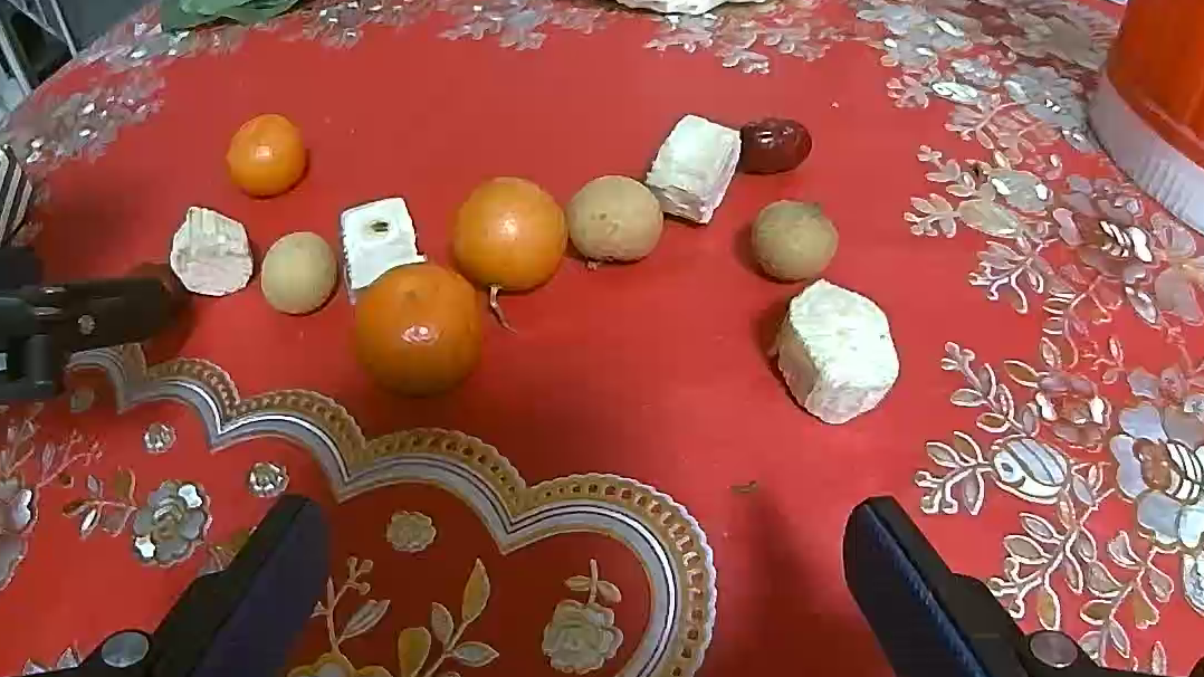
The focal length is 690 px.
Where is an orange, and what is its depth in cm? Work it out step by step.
Pixel: (418, 316)
Endpoints: (418, 264), (418, 394)
Apparent size = 394 - 264 = 130 px
True size: about 3.3 cm
Depth = focal length * true size / apparent size = 690 * 3.3 / 130 = 17.5 cm
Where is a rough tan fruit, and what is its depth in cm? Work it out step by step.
Pixel: (617, 221)
Endpoints: (566, 218), (661, 218)
Apparent size = 661 - 566 = 95 px
True size: about 2.7 cm
Depth = focal length * true size / apparent size = 690 * 2.7 / 95 = 19.6 cm
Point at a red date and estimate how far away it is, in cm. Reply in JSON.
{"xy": [772, 145], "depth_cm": 22.4}
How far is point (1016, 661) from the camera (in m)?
0.063
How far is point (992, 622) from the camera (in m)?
0.071
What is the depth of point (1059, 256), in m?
0.200
